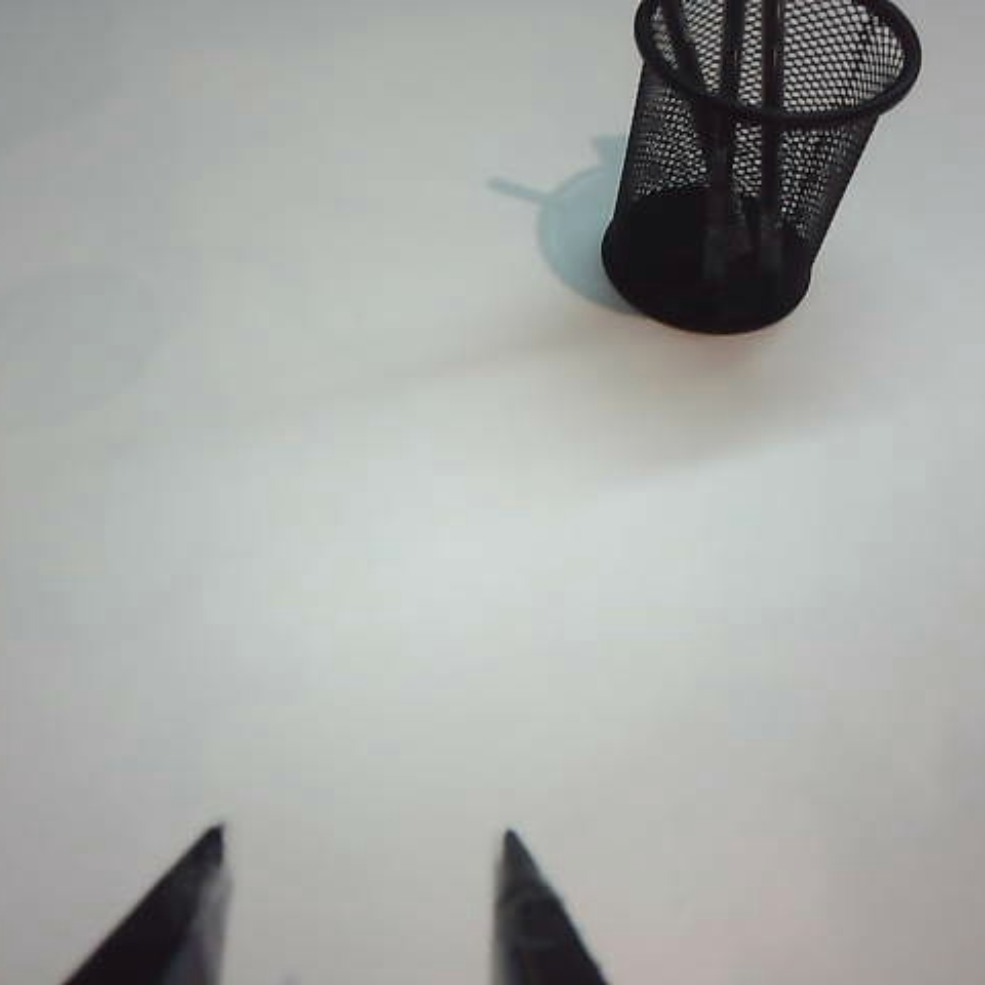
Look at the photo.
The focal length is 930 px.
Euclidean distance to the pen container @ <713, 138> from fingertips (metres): 0.264
